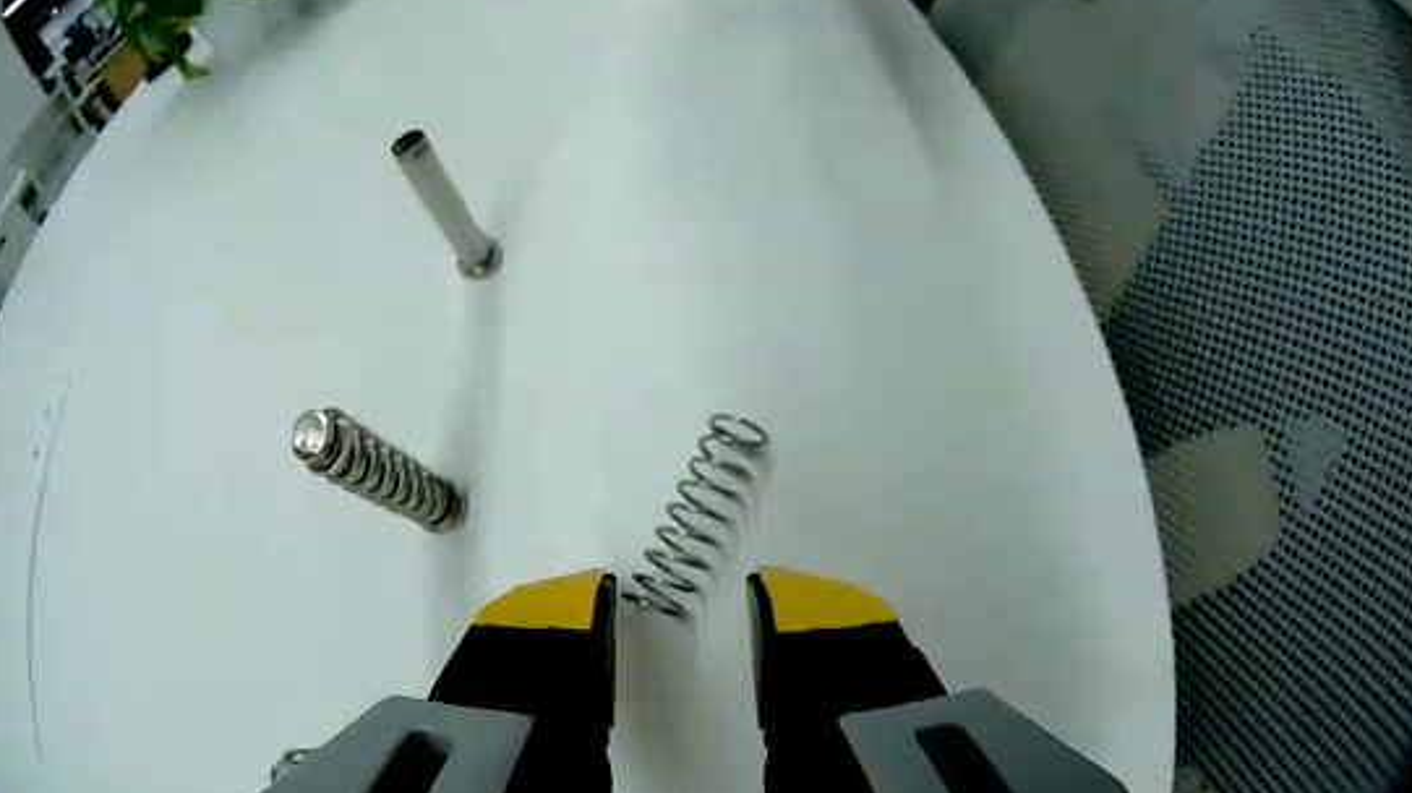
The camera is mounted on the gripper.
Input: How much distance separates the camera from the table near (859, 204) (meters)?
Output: 0.180 meters
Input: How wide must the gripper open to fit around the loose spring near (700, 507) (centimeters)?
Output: 1.9 centimeters
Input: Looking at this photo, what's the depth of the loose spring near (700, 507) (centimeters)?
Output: 13.5 centimeters
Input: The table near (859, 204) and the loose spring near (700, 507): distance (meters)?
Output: 0.114 meters
